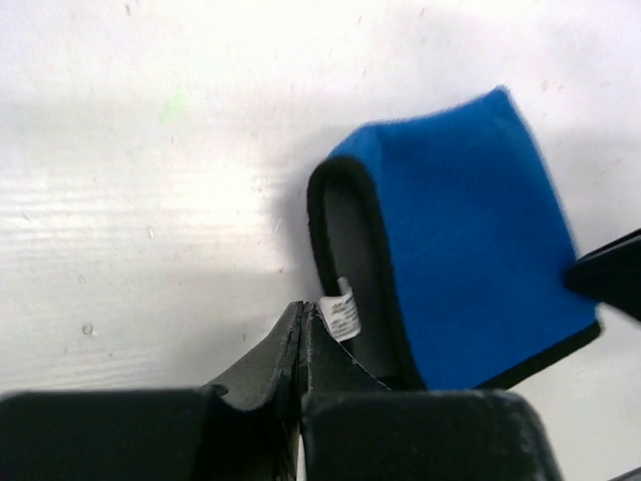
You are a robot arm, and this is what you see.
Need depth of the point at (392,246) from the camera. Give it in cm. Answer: 19.3 cm
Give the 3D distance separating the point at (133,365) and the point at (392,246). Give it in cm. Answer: 12.9 cm
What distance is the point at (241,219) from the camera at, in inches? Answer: 7.4 in
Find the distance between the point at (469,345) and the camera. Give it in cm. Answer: 20.0 cm
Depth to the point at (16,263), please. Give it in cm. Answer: 15.5 cm
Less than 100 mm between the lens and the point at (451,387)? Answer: no
